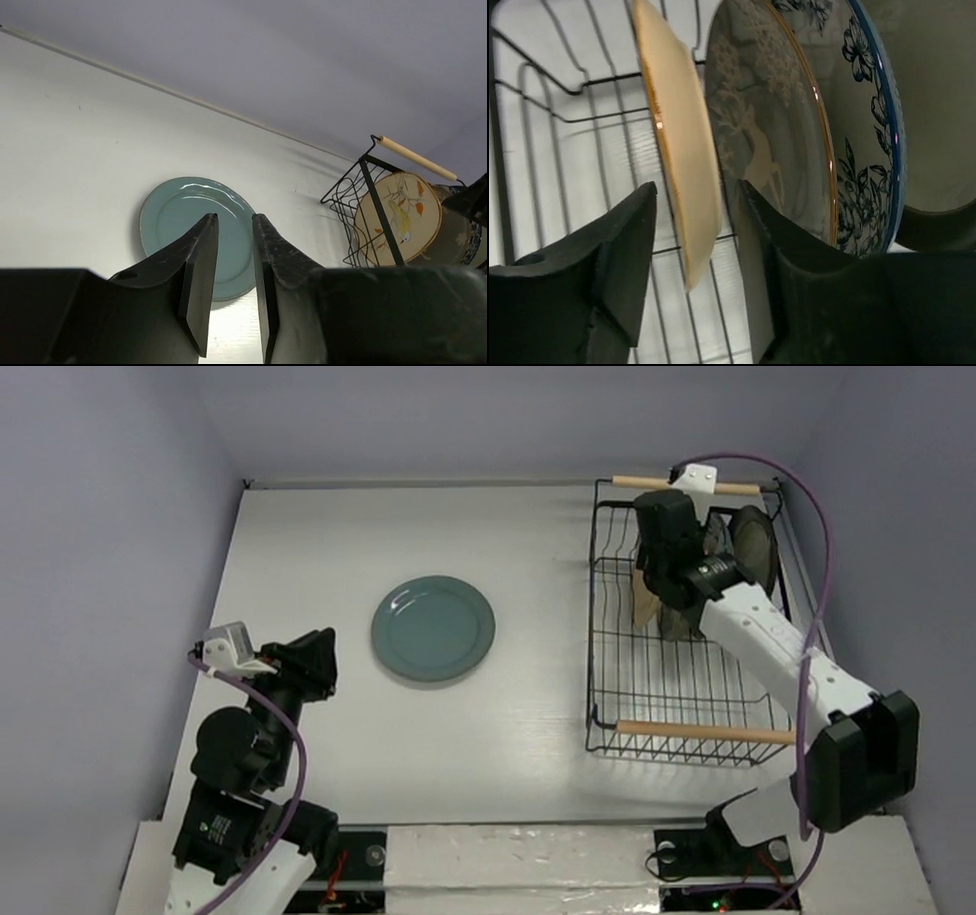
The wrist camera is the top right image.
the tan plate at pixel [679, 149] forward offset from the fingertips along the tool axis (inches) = 0.9
